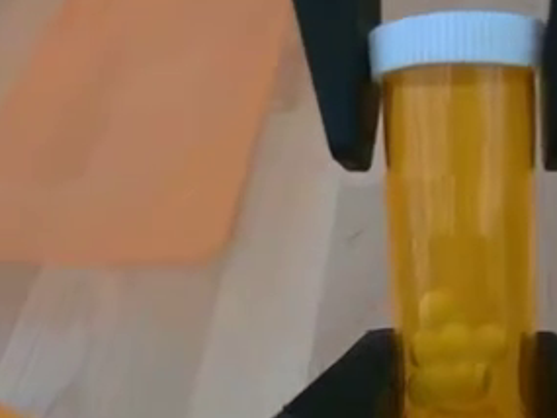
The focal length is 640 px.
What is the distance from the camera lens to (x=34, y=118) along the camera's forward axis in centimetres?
39.6

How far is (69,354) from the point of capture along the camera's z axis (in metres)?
0.289

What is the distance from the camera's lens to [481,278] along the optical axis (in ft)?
0.282

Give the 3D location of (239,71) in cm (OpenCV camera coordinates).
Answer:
(-2.0, -7.6, 36.8)

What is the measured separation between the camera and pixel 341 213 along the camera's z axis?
0.947 feet

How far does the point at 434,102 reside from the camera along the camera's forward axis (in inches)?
3.33

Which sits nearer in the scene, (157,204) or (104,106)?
(157,204)

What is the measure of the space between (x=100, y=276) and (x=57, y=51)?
182 mm

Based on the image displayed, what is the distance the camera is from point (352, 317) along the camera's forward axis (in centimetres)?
25.6

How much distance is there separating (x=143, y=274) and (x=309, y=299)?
0.081m

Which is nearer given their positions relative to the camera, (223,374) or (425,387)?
(425,387)

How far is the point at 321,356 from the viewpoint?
0.250 metres

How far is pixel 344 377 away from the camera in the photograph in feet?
0.277

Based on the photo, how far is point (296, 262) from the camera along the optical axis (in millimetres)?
281

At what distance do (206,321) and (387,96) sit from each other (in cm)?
20.2

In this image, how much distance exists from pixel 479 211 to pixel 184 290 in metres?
0.219

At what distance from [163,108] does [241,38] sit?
0.063 metres

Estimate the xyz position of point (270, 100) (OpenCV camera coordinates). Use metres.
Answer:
(-0.002, -0.057, 0.347)

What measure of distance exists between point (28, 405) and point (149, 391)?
53 mm

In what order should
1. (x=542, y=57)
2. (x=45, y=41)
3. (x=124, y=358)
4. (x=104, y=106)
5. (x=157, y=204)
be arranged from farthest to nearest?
(x=45, y=41)
(x=104, y=106)
(x=124, y=358)
(x=157, y=204)
(x=542, y=57)

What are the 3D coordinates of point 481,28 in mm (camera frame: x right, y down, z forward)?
(27, -24, 82)

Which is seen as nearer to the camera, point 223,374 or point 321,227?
point 223,374

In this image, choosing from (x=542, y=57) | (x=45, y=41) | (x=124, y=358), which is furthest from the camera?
(x=45, y=41)
